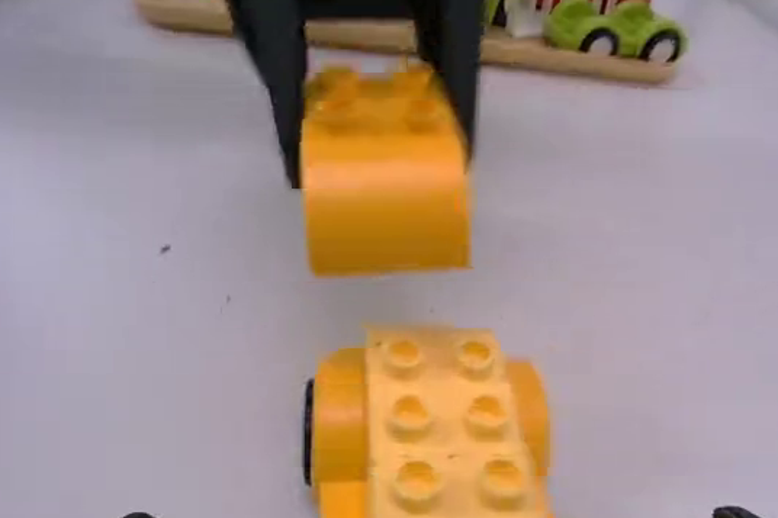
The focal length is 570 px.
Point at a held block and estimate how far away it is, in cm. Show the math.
Pixel: (385, 198)
Opposite edges: (301, 174), (468, 163)
Apparent size = √((468 - 301)² + (174 - 163)²) = 167 px
Physical size ≈ 3.2 cm
Depth = focal length × physical size / apparent size = 570 × 3.2 / 167 = 10.9 cm
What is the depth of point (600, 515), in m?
0.151
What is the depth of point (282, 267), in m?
0.208
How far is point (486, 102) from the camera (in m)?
0.340
